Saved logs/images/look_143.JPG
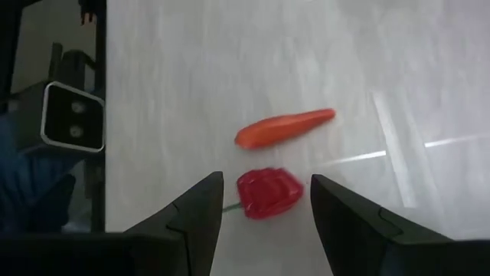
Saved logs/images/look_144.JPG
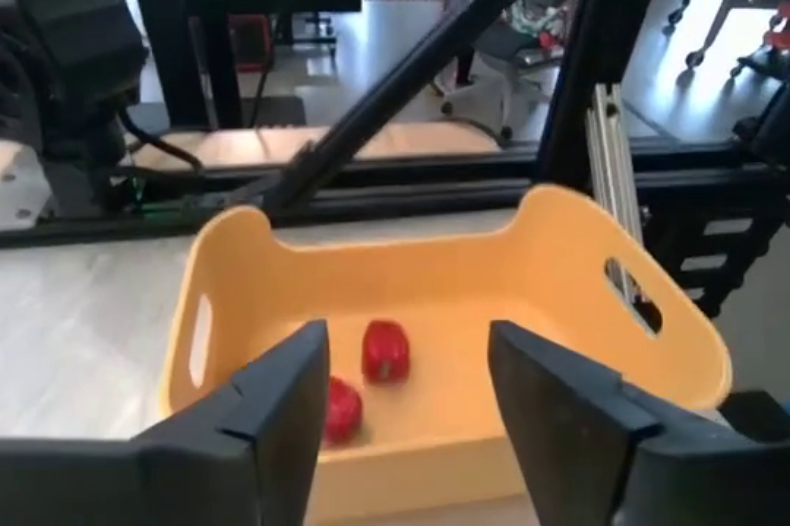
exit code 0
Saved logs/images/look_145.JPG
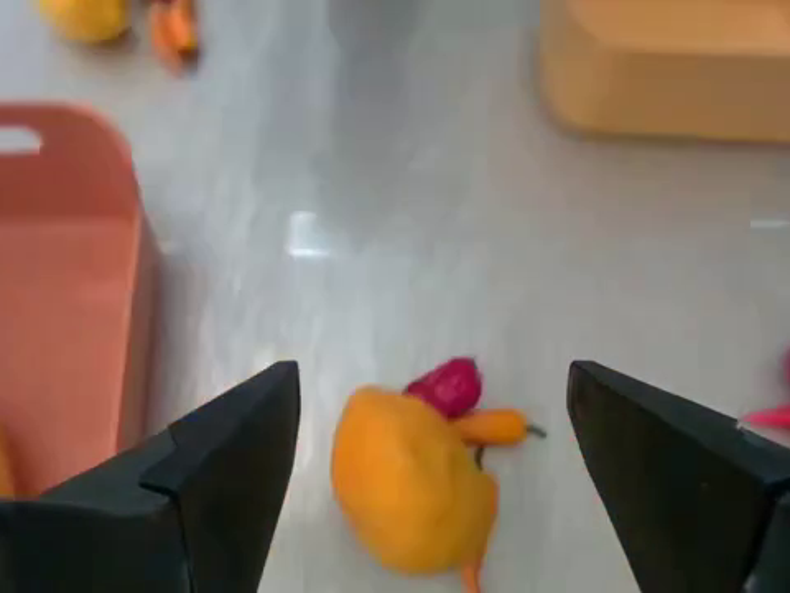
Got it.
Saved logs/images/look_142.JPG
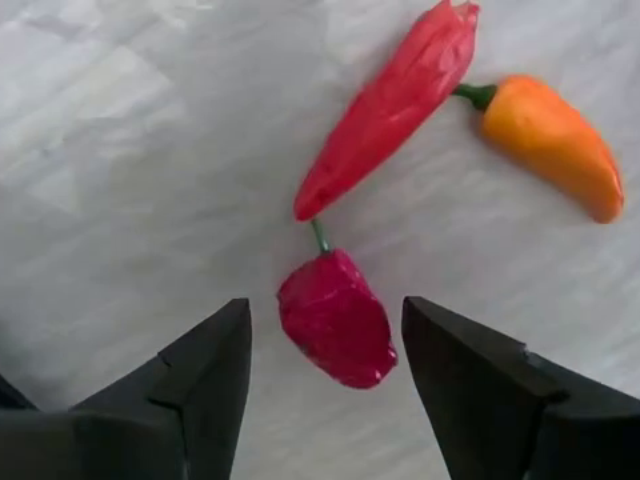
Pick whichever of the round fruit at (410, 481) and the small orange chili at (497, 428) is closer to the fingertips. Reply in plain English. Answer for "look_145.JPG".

The round fruit is nearer.

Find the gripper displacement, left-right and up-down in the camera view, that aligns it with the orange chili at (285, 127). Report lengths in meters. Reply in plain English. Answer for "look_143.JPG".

Correction is 0.012 m to the right and 0.012 m up.

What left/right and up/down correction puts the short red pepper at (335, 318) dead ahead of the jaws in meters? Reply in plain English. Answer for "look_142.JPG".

Move 0.002 m to the right and 0.005 m up to align with the short red pepper at (335, 318).

